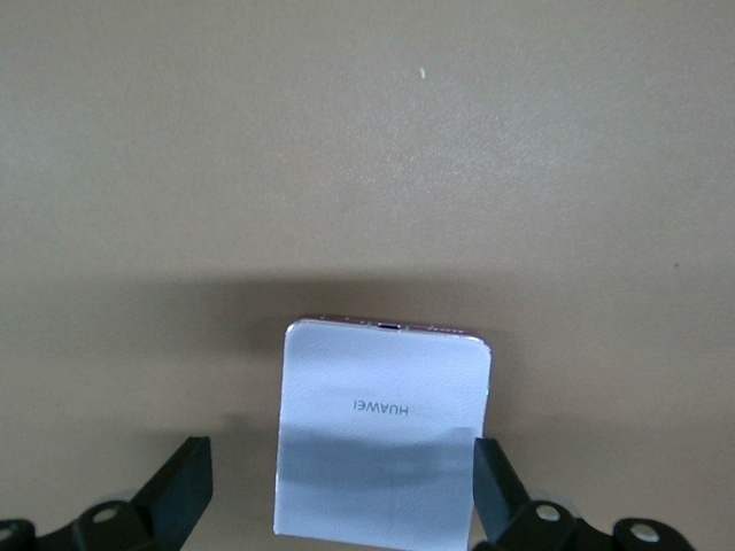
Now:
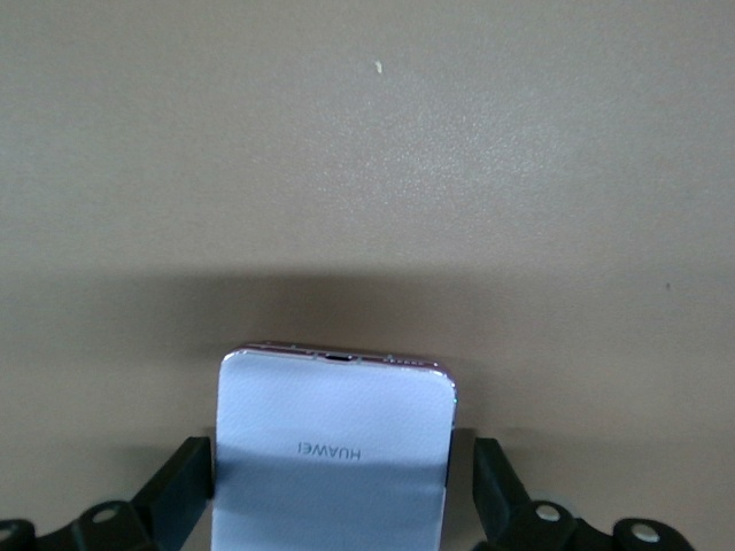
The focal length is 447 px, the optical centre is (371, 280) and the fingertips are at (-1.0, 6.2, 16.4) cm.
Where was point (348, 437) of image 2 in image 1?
[397, 395]
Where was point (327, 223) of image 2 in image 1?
[376, 210]
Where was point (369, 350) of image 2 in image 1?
[413, 322]
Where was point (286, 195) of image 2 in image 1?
[340, 185]
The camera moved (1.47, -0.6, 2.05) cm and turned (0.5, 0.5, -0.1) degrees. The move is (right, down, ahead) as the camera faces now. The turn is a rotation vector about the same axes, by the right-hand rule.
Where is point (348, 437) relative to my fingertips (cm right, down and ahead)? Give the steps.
Same point in image 1: (397, 395)
Lens distortion: small
Without the rotation = (397, 395) rotated by (-0.5, -0.5, 0.1) degrees = (393, 399)
Shift in x = 393 - 348 = 45 px
Pixels from centre = 393 - 371 = 22 px
Depth = (focal length × move right - pixels from centre × move ahead) / shift = (447 × 1.47 - 22 × 2.05) / 45 = (657.09 - 45.1) / 45 = 611.99 / 45 = 13.6 cm
Right of the camera = (x - centre x) × depth / focal length = (348 - 371) × 13.6 / 447 = -0.7 cm
Down from the camera = (y - centre y) × depth / focal length = (437 - 280) × 13.6 / 447 = 4.8 cm
From the fingertips = (right, down, depth) - fingertips = (-0.7, 4.8, 13.6) - (-1.0, 6.2, 16.4) = (0.3, -1.4, -2.8) cm
Would closing now pinch that exact spot? maybe
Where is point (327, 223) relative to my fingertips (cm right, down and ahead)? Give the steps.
Same point in image 1: (376, 210)
Lens distortion: small
Without the rotation = (376, 210) rotated by (-0.5, -0.5, 0.1) degrees = (372, 214)
Shift in x = 372 - 327 = 45 px
Pixels from centre = 372 - 371 = 1 px
Depth = (focal length × move right - pixels from centre × move ahead) / shift = (447 × 1.47 - 1 × 2.05) / 45 = (657.09 - 2.05) / 45 = 655.04 / 45 = 14.6 cm
Right of the camera = (x - centre x) × depth / focal length = (327 - 371) × 14.6 / 447 = -1.4 cm
Down from the camera = (y - centre y) × depth / focal length = (223 - 280) × 14.6 / 447 = -1.9 cm
From the fingertips = (right, down, depth) - fingertips = (-1.4, -1.9, 14.6) - (-1.0, 6.2, 16.4) = (-0.4, -8.1, -1.8) cm
Would closing now pinch that exact spot? no
